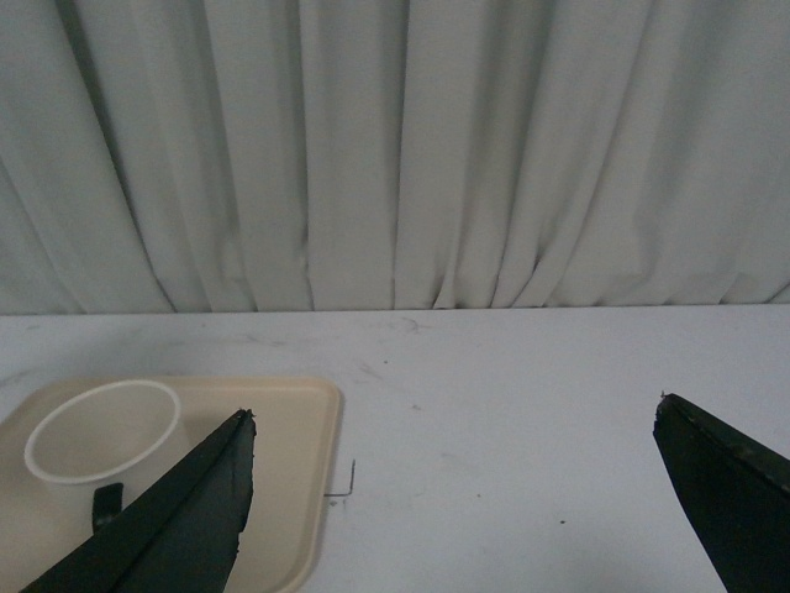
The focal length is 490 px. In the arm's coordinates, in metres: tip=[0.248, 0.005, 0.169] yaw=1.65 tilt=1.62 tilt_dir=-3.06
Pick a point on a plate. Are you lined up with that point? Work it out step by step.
Plate: pixel (298, 470)
Spot straight below the gripper: below the image
Error right in the image ≈ -0.097 m
Error up in the image ≈ 0.230 m
Image right, in the arm's axes = (cos(yaw), sin(yaw)) = (cos(1.65), sin(1.65)) = (-0.079, 0.997)
Image up, in the arm's axes = (-sin(yaw), cos(yaw)) = (-0.997, -0.079)
Move = error right × image right + error up × image up = -0.097 × (-0.079, 0.997) + 0.230 × (-0.997, -0.079) = (-0.222, -0.115) m
Target = tip + move = (0.248, 0.005) + (-0.222, -0.115) = (0.026, -0.110) m
Distance to move = √((-0.222)² + (-0.115)²) = 0.250 m
Lined up (within 0.02 m)? 0.250 ≥ 0.02, so no
